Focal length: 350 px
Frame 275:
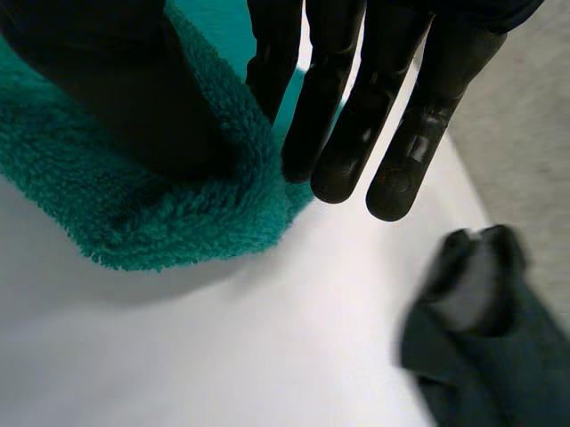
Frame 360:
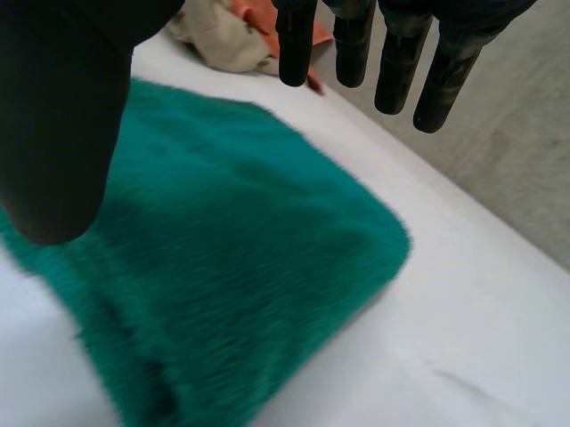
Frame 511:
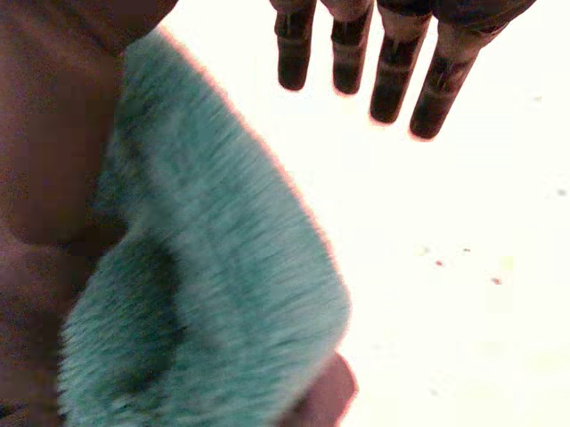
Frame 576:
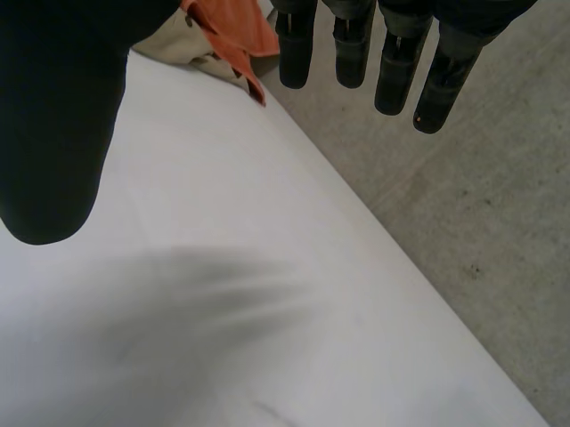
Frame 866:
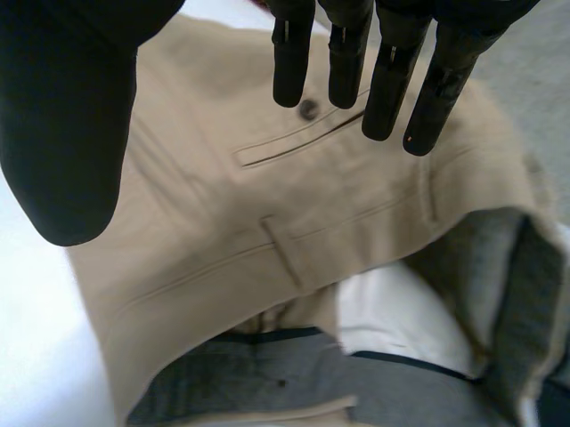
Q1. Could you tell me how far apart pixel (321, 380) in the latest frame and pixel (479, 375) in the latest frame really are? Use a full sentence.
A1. The direct distance between pixel (321, 380) in the latest frame and pixel (479, 375) in the latest frame works out to 0.146 m.

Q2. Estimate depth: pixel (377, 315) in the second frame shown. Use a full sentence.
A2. Seen from the camera, pixel (377, 315) in the second frame shown lies at a depth of 0.230 m.

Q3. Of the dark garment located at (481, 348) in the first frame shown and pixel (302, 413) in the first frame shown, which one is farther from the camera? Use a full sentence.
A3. Of pixel (302, 413) in the first frame shown and the dark garment located at (481, 348) in the first frame shown, the one sitting further away is the dark garment located at (481, 348) in the first frame shown.

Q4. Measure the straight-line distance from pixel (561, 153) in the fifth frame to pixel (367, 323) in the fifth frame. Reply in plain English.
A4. Straight-line distance, pixel (561, 153) in the fifth frame to pixel (367, 323) in the fifth frame: 0.529 m.

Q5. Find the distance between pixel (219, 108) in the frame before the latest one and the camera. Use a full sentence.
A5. Pixel (219, 108) in the frame before the latest one is at a depth of 0.525 m.

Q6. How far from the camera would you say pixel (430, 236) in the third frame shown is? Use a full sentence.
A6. Measured from the camera, pixel (430, 236) in the third frame shown is 0.485 m away.

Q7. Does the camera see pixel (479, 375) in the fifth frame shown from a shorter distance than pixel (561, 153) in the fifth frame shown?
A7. Yes.

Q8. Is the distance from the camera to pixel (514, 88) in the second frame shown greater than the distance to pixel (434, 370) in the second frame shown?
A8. Yes.

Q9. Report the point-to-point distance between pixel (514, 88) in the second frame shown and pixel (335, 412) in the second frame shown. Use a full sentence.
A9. Measured point to point, pixel (514, 88) in the second frame shown and pixel (335, 412) in the second frame shown are 0.675 m apart.

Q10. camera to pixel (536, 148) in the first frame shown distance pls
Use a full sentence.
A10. Pixel (536, 148) in the first frame shown is at a depth of 0.558 m.

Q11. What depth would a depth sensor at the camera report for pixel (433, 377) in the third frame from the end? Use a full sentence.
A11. The distance between the lens and pixel (433, 377) in the third frame from the end is 0.459 m.

